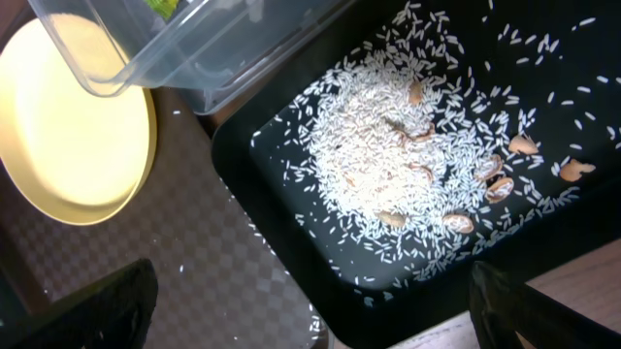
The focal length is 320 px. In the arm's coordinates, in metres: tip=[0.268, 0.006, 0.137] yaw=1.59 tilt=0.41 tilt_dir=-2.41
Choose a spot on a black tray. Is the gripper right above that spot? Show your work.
Black tray: at (557, 237)
Going straight down, the gripper lands at: (361, 198)
Gap right in the image ≈ 0.119 m
Gap up in the image ≈ -0.014 m
Image right, in the arm's axes = (cos(yaw), sin(yaw)) = (cos(1.59), sin(1.59)) = (-0.019, 1.000)
Image up, in the arm's axes = (-sin(yaw), cos(yaw)) = (-1.000, -0.019)
Move = gap right · image right + gap up · image up = 0.119 · (-0.019, 1.000) + (-0.014) · (-1.000, -0.019) = (0.012, 0.119) m
Target = tip + move = (0.268, 0.006) + (0.012, 0.119) = (0.280, 0.125) m
Distance to move = √(0.012² + 0.119²) = 0.120 m
Lined up (within 0.02 m)? 0.120 ≥ 0.02, so no
